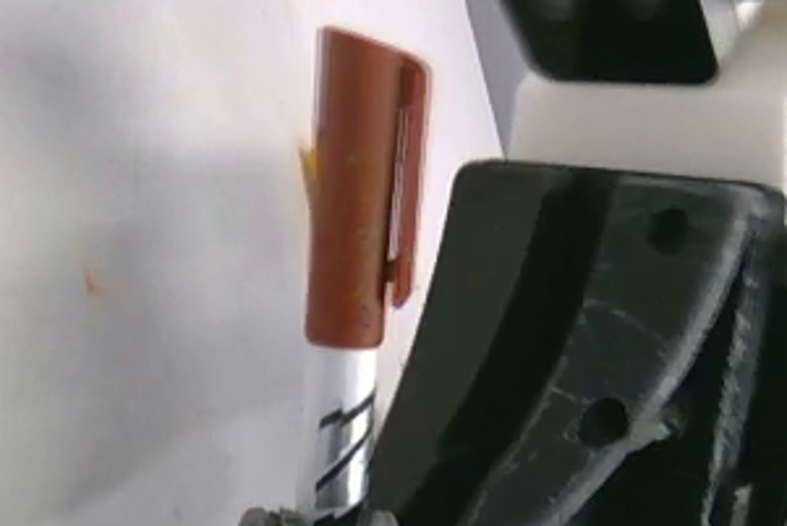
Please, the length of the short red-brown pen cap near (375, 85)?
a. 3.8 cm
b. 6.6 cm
a.
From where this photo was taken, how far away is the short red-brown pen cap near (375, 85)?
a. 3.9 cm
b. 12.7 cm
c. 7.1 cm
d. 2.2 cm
b.
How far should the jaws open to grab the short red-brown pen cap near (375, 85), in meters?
0.014 m
